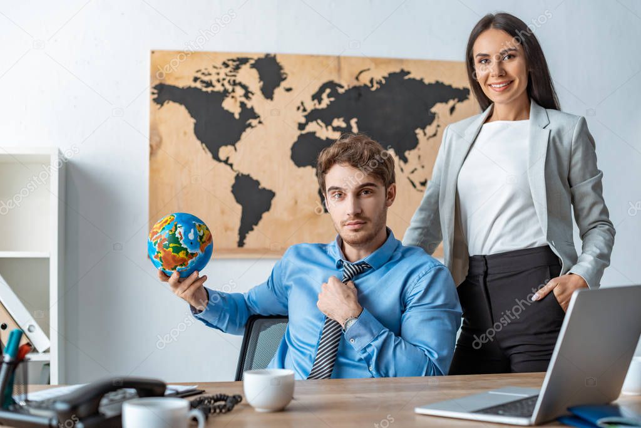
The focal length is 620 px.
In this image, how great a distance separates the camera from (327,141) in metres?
3.10

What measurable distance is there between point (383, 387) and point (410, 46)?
7.44 ft

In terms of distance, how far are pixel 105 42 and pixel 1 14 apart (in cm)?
49

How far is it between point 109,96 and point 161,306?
1.03m

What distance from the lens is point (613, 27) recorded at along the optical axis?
3352 millimetres

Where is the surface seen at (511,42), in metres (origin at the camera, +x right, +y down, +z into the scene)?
(0.60, -0.54, 1.94)

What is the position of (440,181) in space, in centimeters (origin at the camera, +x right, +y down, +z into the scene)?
(42, -11, 215)

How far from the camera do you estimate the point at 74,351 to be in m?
2.87

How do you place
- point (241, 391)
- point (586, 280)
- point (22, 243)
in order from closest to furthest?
1. point (241, 391)
2. point (586, 280)
3. point (22, 243)

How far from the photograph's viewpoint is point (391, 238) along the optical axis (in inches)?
70.4

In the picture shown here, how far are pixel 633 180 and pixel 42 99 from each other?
10.0 ft

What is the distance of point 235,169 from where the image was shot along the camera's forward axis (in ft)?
9.89

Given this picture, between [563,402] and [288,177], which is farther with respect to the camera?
[288,177]

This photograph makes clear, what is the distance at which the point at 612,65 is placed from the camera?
11.0ft

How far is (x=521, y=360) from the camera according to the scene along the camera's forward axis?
1851 millimetres

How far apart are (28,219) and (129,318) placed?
0.65 metres

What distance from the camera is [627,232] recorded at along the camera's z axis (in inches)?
131

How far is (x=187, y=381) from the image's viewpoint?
2.97 m

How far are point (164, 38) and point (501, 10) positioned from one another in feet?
5.71

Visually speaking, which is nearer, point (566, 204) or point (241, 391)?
point (241, 391)

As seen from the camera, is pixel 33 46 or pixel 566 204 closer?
pixel 566 204

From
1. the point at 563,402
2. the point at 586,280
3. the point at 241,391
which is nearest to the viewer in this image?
the point at 563,402

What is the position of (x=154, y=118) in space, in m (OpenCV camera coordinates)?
(-0.79, -0.46, 2.95)
